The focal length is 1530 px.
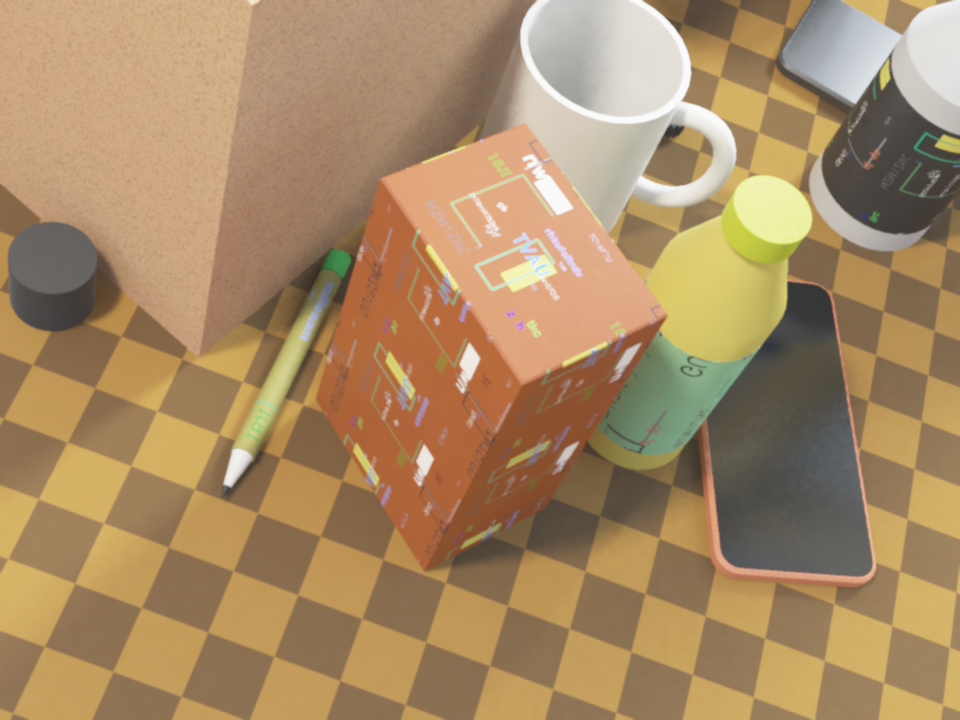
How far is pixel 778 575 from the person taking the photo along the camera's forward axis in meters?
0.661

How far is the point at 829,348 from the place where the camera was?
72.8cm

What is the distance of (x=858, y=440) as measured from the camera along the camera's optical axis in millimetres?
715

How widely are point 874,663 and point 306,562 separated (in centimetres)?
24.8

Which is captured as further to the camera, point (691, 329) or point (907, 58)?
point (907, 58)

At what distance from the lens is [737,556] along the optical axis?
0.659 metres

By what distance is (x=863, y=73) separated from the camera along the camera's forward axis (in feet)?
2.713

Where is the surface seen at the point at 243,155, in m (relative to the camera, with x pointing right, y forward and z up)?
(-0.084, 0.546, 0.073)

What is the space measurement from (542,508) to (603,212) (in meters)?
0.146

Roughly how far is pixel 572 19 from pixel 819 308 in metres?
0.183

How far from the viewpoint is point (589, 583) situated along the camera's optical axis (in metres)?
0.646

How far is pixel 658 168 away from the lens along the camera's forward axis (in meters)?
0.770

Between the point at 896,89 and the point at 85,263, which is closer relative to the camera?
the point at 85,263

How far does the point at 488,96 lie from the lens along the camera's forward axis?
73.7 centimetres

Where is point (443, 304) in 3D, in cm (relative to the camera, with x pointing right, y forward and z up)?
(-1.2, 52.1, 1.9)

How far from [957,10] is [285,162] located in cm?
31.6

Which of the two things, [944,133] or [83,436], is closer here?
[83,436]
